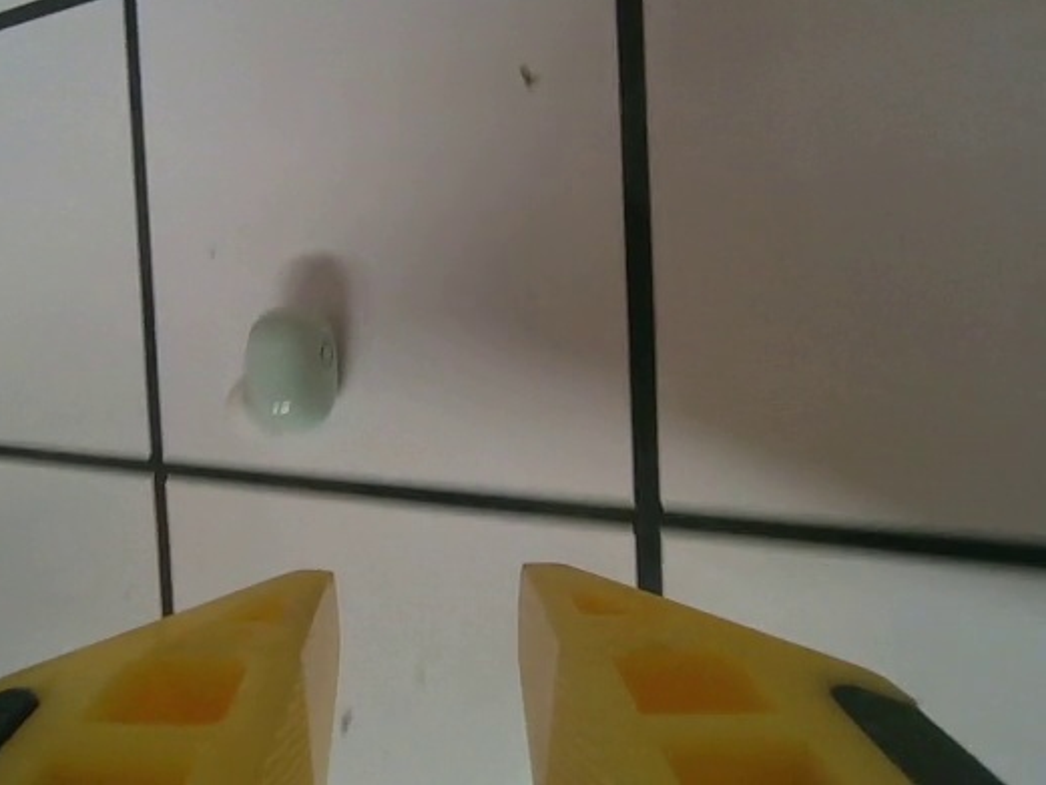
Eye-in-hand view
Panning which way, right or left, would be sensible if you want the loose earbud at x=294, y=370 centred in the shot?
Left.
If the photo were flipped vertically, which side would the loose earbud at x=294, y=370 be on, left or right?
Left.
